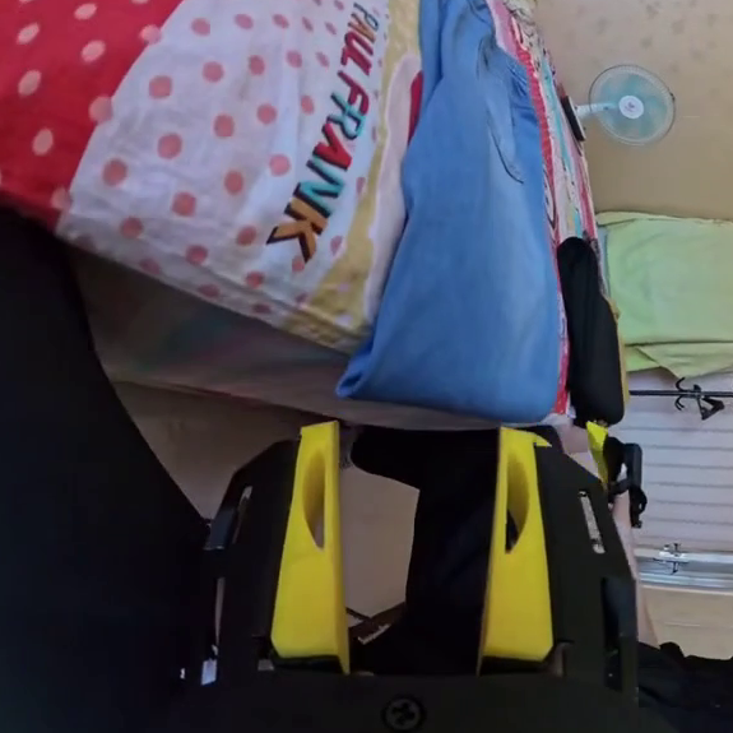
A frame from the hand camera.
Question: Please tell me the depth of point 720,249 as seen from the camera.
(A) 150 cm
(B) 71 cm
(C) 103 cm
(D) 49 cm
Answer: (A) 150 cm

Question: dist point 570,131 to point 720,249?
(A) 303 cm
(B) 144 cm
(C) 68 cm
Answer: (B) 144 cm

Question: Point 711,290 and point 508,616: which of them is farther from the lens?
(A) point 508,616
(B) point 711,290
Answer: (B) point 711,290

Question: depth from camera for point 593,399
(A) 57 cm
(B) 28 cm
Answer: (A) 57 cm

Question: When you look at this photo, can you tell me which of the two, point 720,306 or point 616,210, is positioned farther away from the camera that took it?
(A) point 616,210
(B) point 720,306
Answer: (A) point 616,210

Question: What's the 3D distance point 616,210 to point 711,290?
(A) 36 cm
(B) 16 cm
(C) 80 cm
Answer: (C) 80 cm

